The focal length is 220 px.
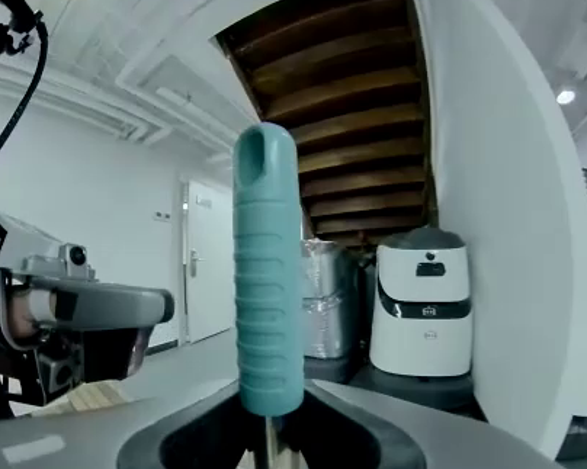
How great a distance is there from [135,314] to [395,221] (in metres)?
2.404

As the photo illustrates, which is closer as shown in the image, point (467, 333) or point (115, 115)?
point (467, 333)

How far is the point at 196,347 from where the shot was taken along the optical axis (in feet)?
6.815

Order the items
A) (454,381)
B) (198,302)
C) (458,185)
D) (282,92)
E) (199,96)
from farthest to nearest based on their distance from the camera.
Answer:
(198,302) → (199,96) → (282,92) → (458,185) → (454,381)

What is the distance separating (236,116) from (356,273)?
6.663 feet

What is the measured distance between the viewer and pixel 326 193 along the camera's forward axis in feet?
6.946

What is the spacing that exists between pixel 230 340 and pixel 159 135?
7.901 ft

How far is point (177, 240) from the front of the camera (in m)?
2.278

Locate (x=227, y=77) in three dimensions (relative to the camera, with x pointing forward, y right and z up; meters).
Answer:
(1.533, -0.491, 1.252)

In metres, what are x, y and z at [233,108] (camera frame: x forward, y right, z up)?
(2.102, -0.595, 1.317)

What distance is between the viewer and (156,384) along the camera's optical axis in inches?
49.12

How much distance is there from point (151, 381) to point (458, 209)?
2669mm

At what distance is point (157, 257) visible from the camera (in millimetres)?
2025

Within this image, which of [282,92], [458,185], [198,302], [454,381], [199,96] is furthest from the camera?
[198,302]

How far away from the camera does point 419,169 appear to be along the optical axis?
1774 mm

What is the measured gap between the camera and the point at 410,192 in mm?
1982

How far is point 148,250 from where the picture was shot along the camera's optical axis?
6.387 ft

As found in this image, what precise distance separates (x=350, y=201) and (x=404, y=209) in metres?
0.557

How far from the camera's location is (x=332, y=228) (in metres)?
2.461

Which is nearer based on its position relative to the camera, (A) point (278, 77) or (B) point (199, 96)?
(A) point (278, 77)

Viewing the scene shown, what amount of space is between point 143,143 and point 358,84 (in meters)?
2.058

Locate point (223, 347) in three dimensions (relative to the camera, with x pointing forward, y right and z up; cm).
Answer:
(213.2, -77.7, -124.3)

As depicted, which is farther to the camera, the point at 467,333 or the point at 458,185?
the point at 458,185
